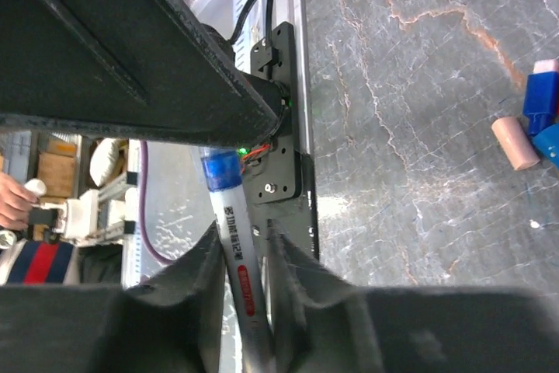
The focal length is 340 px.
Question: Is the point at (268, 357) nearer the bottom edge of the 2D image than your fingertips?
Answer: Yes.

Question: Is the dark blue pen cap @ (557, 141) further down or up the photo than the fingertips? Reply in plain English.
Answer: In the photo, the dark blue pen cap @ (557, 141) appears further up.

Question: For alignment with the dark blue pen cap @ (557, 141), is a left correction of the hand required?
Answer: No

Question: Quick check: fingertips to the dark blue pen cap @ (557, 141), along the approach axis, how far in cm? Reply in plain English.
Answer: Moving straight along its axis, the tool tip reaches the level of the dark blue pen cap @ (557, 141) after 4.5 centimetres.

